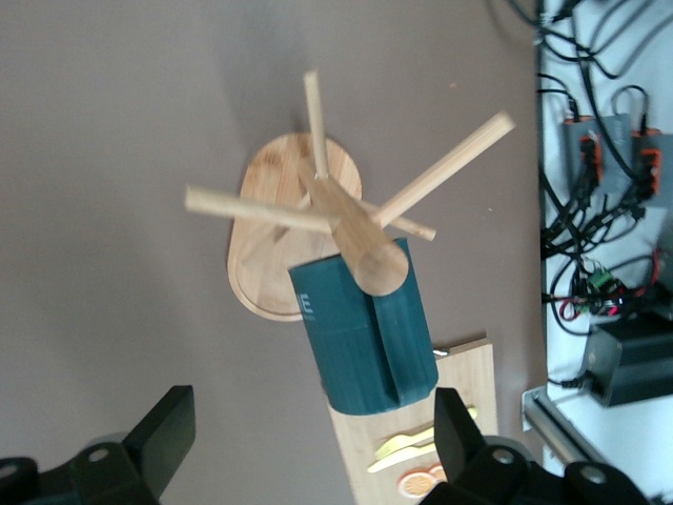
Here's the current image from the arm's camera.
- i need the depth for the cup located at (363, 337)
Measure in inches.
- around 8.9 in
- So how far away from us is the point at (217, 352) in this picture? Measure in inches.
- around 19.8 in
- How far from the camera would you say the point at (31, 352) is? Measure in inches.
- around 18.1 in
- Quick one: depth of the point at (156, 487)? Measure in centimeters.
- around 12.6 cm
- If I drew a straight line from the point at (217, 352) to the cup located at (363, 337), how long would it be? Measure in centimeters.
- around 33.2 cm
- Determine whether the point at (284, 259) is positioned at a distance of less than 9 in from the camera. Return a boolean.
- false
